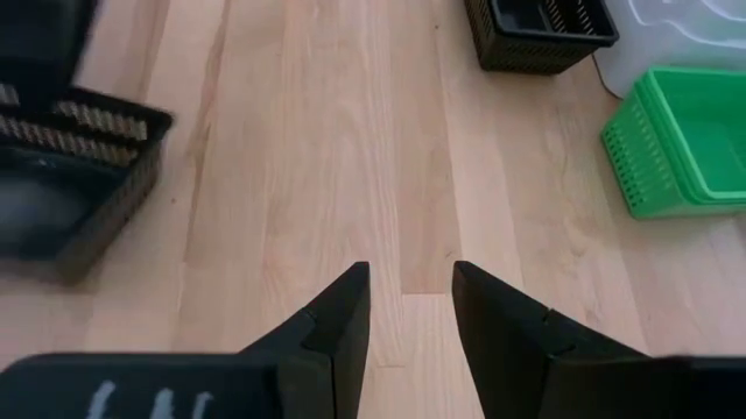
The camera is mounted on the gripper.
Only counting the approach direction, the black basket at (x=78, y=149) is forward of the fingertip plane by 14.2 cm.
In the wrist view, the vertical jog that puts the tool tip in line with the black basket at (x=78, y=149) is 0.9 cm up.
Relative to the gripper, the black basket at (x=78, y=149) is on the left.
